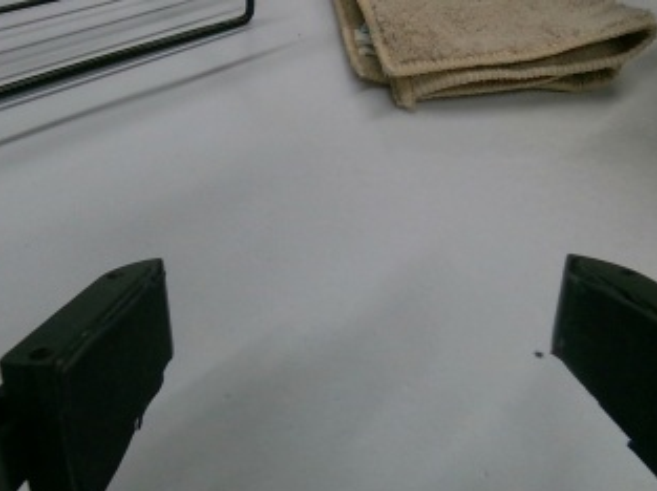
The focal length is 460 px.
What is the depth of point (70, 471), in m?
0.062
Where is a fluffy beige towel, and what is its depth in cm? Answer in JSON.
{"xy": [439, 47], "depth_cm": 20.2}
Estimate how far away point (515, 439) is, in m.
0.123
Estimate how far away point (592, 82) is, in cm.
21.9
